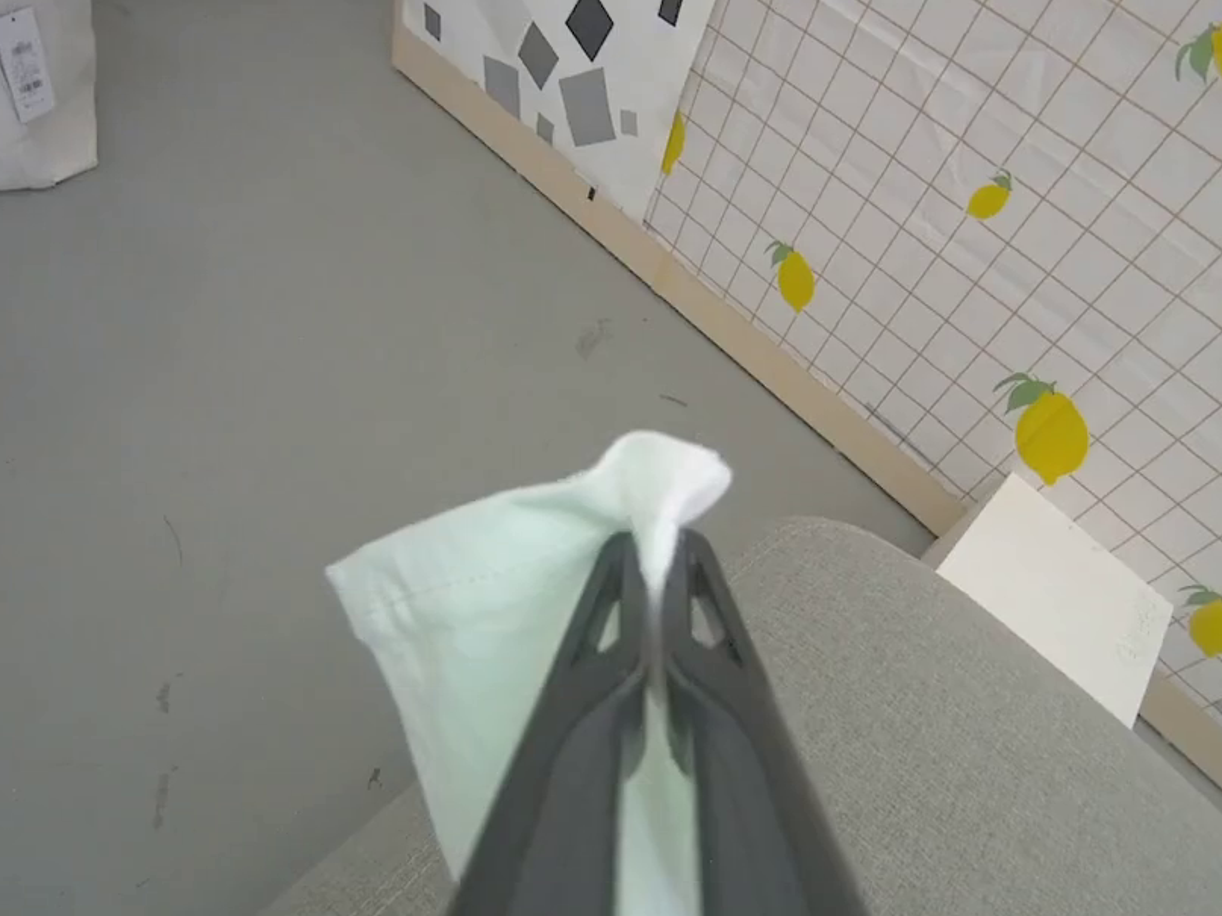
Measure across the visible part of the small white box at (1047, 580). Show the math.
Actual size ≈ 22.9 cm
Edges: (966, 515), (1152, 665)
Apparent size = √((1152 − 966)² + (665 − 515)²) = 239 px
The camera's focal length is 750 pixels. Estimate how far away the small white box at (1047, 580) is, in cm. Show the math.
Depth = focal length × actual size / apparent size = 750 × 22.9 / 239 = 71.9 cm
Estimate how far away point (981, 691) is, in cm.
37.8
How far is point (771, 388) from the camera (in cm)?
104.5
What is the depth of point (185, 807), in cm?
56.8
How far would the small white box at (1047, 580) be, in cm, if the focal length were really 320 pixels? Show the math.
Depth = focal length × actual size / apparent size = 320 × 22.9 / 239 = 30.7 cm
